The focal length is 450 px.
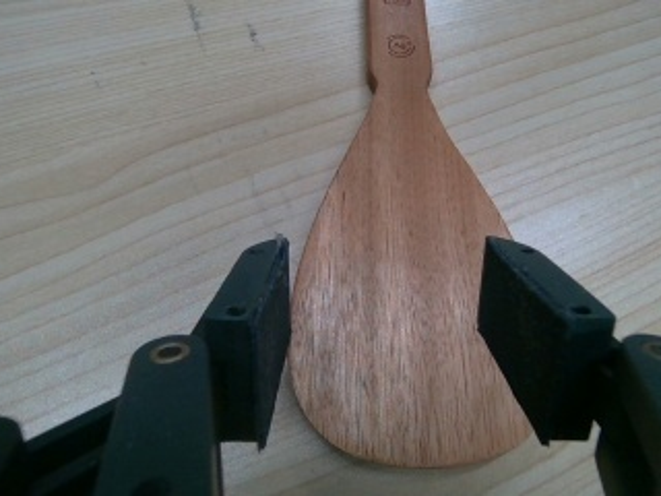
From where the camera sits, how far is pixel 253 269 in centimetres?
8.6

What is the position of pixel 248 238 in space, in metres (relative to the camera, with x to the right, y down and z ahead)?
(-0.027, -0.003, 0.149)

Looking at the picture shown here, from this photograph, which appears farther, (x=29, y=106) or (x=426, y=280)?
(x=29, y=106)

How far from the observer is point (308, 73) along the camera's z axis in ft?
0.583

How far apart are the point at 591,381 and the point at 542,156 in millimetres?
118

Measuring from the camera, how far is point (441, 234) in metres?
0.142

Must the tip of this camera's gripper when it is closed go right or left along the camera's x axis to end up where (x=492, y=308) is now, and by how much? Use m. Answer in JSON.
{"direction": "right", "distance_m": 0.022}

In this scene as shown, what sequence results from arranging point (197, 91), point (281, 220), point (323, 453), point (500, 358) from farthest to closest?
1. point (197, 91)
2. point (281, 220)
3. point (323, 453)
4. point (500, 358)

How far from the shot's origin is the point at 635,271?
0.487 feet

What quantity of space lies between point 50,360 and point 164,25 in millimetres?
136

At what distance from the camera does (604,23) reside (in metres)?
0.197

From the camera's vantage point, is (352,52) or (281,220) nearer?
(281,220)

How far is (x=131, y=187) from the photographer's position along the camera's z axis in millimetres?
155

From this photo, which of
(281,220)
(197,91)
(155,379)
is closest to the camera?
(155,379)

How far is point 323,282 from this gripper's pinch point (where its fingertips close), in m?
0.025

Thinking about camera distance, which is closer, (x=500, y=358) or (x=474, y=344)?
(x=500, y=358)

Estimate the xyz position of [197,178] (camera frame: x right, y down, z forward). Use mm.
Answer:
(-46, -24, 157)

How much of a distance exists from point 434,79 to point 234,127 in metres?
0.082

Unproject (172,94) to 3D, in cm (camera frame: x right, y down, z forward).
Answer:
(-6.0, -5.9, 17.1)

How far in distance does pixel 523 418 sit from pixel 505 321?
1.92 inches

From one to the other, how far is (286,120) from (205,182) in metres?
0.038

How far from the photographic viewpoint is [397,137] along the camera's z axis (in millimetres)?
157

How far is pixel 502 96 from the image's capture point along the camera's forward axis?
0.178 metres

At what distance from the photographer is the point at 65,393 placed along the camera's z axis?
0.128 meters

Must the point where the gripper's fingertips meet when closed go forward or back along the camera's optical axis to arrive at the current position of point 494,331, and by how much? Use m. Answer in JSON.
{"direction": "back", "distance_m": 0.020}

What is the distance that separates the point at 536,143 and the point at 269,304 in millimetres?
135

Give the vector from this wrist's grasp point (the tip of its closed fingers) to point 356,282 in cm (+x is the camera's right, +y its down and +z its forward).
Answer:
(-0.4, 0.3, 2.1)
